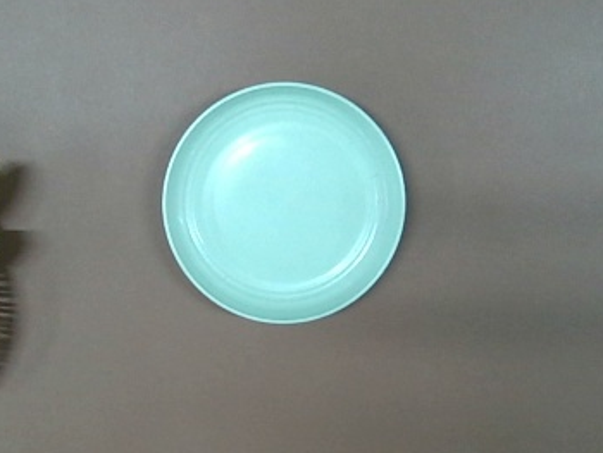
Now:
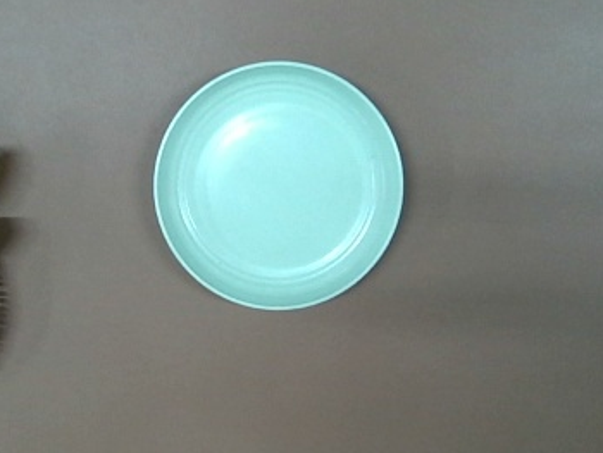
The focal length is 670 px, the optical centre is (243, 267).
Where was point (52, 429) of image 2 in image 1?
[58, 439]
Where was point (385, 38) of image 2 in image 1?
[388, 61]
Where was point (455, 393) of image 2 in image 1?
[454, 407]
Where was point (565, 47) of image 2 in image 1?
[563, 71]
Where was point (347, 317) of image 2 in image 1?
[349, 331]
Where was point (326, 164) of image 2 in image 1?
[330, 182]
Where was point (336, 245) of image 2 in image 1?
[340, 261]
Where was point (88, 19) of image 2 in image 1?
[101, 39]
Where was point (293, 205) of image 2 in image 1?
[298, 222]
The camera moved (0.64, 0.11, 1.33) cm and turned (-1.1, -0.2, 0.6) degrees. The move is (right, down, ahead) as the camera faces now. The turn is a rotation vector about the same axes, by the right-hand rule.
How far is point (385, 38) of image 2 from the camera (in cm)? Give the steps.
Same point in image 1: (388, 61)
Lens distortion: small
Corrected for the turn = (388, 61) rotated by (1.1, 0.2, -0.6) degrees = (389, 45)
Parallax in y = 45 - 38 = 7 px, too small to triangulate
Estimated depth ~ 52.7 cm
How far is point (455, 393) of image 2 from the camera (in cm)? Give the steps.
Same point in image 1: (454, 407)
Lens distortion: small
Corrected for the turn = (454, 407) rotated by (1.1, 0.2, -0.6) degrees = (457, 392)
Parallax in x = 457 - 455 = 2 px, too small to triangulate
Estimated depth ~ 58.9 cm
